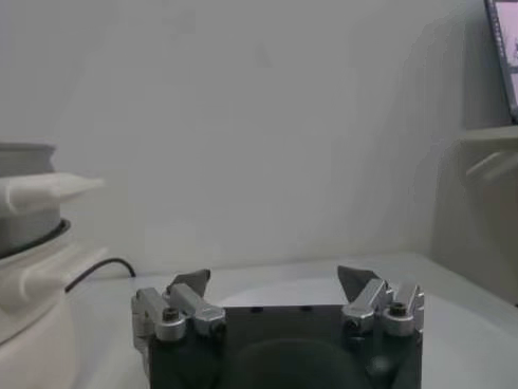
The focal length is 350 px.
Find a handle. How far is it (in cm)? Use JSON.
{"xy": [22, 195], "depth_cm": 23.1}
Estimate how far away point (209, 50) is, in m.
0.605
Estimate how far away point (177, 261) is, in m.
0.644
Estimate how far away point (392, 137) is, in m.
0.678
